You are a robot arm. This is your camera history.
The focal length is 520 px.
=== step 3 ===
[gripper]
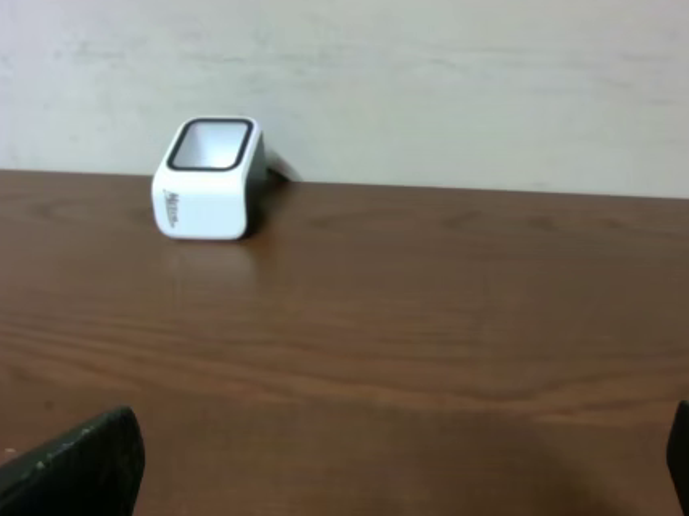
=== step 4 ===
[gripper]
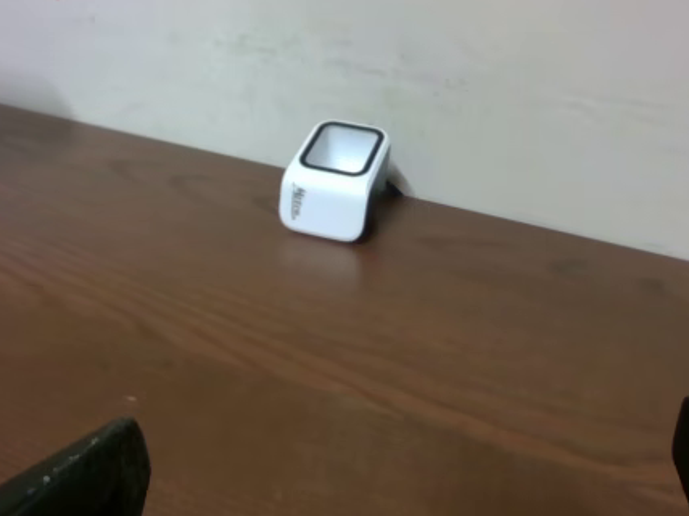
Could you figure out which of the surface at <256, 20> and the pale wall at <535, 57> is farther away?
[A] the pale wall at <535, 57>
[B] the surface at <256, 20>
B
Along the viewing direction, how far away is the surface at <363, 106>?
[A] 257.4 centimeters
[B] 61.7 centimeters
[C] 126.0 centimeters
B
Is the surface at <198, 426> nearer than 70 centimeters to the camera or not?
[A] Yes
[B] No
A
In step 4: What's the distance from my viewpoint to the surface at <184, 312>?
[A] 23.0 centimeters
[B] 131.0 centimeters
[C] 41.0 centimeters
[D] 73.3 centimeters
C
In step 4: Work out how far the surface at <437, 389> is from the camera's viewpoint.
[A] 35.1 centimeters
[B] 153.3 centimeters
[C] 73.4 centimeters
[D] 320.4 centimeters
A
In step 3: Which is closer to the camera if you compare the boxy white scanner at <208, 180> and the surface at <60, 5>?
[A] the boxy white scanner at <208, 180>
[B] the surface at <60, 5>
A
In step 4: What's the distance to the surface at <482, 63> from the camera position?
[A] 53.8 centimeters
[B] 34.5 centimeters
A
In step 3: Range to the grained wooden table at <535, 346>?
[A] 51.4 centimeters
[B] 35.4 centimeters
B
